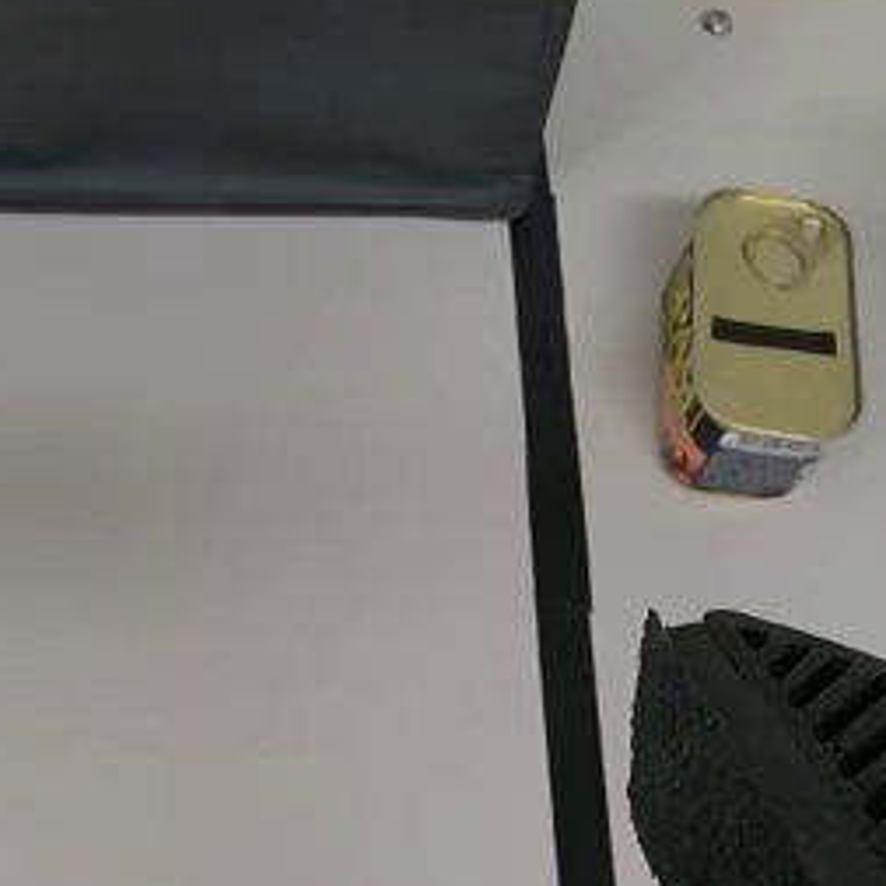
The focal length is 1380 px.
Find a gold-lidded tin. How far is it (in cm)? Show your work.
Pixel: (761, 302)
Edge pixels: (761, 194), (761, 495)
Size in the image = 495 − 194 = 301 px
Real size ≈ 10.7 cm
Depth = focal length × real size ÷ size in the image = 1380 × 10.7 ÷ 301 = 49.1 cm
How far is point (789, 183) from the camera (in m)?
0.549
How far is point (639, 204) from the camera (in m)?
0.543
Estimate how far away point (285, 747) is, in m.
0.448
